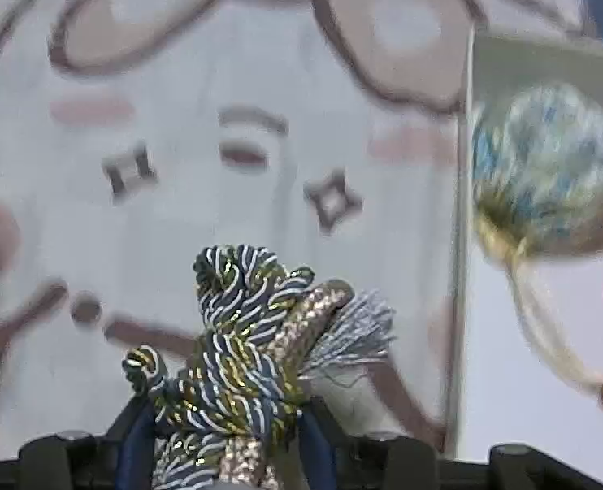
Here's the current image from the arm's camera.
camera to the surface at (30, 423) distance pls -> About 20.2 cm.
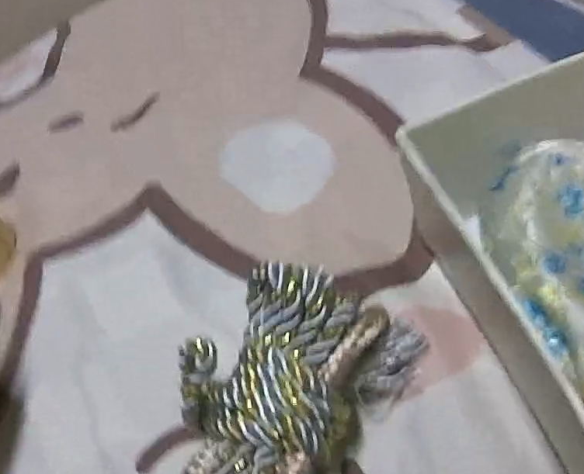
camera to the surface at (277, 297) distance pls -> About 16.3 cm.
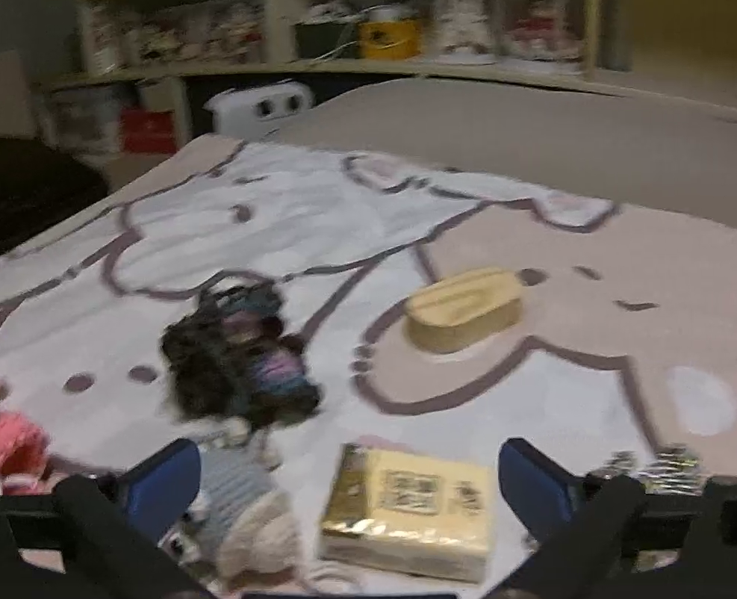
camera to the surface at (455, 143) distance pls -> About 71.7 cm.
